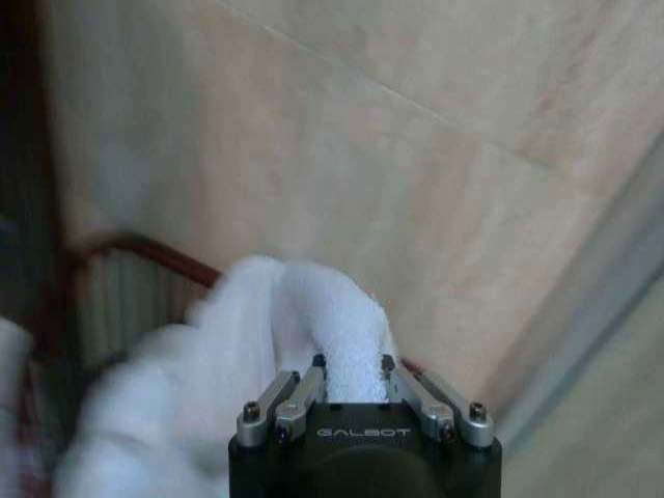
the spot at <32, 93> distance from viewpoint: 29.9 centimetres
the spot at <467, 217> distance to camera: 31.2 centimetres
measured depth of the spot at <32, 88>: 29.7 centimetres
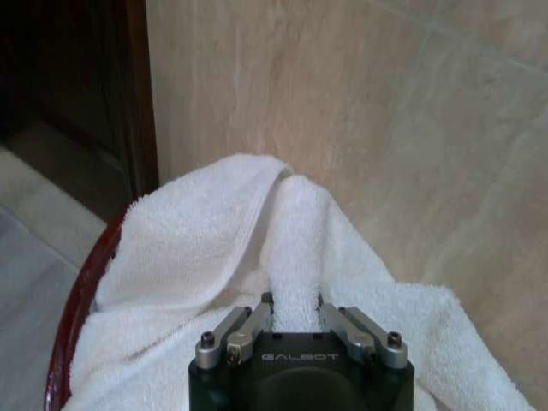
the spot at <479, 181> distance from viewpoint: 20.5 centimetres
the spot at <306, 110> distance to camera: 24.5 centimetres
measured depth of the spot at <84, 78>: 55.5 centimetres
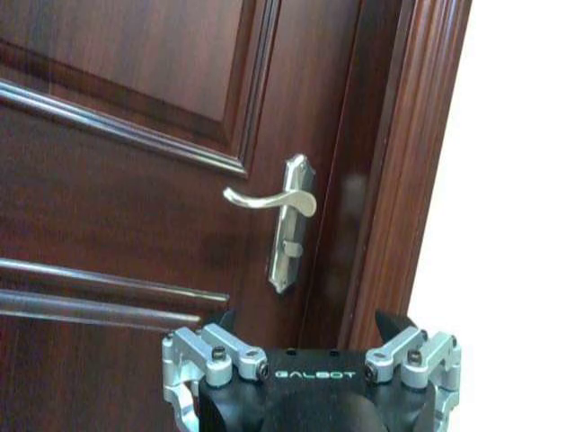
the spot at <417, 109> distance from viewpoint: 34.0 centimetres
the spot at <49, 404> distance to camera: 36.2 centimetres
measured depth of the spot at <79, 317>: 36.3 centimetres
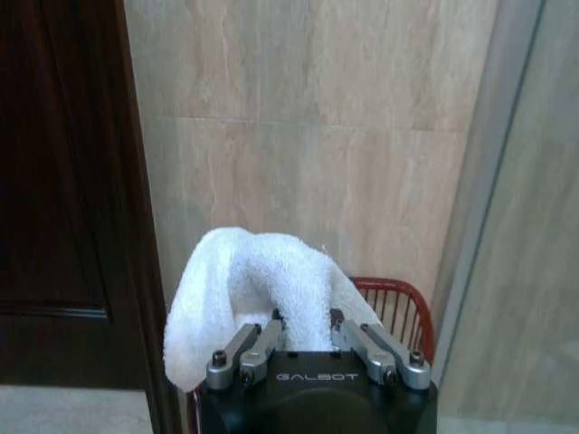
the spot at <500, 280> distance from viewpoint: 50.6 centimetres
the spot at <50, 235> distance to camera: 65.4 centimetres
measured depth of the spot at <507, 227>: 47.4 centimetres
